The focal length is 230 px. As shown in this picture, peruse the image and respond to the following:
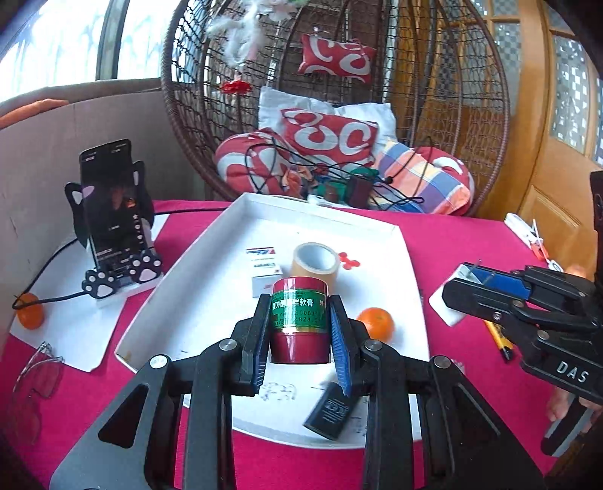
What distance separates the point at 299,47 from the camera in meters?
0.689

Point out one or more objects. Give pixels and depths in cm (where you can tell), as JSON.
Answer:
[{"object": "yellow knife", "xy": [498, 336]}, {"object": "white tray", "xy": [211, 241], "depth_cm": 27.7}, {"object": "black block", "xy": [332, 411], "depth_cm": 13.8}, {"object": "cat-shaped stand", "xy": [113, 211], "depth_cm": 19.9}, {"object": "green label", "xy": [299, 310], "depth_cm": 10.3}]

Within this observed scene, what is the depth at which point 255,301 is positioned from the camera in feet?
0.787

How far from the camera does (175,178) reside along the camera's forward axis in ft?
2.296

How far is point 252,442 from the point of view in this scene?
12.6cm

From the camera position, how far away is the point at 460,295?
0.362 ft

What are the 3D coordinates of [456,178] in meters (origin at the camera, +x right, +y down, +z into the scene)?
(0.407, -0.174, 0.477)

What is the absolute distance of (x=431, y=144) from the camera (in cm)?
71.7

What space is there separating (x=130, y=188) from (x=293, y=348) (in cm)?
25.1

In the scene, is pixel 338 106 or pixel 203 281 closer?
pixel 203 281

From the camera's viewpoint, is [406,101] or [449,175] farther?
[406,101]

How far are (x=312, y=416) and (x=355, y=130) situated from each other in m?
0.872

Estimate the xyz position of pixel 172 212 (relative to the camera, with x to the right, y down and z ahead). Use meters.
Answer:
(-0.218, -0.059, 0.357)

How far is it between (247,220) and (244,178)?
0.332ft

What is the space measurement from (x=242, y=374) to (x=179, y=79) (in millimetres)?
543

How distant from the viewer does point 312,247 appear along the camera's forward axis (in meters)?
0.251

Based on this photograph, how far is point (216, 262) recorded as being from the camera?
278 mm

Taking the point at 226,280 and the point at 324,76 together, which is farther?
the point at 324,76
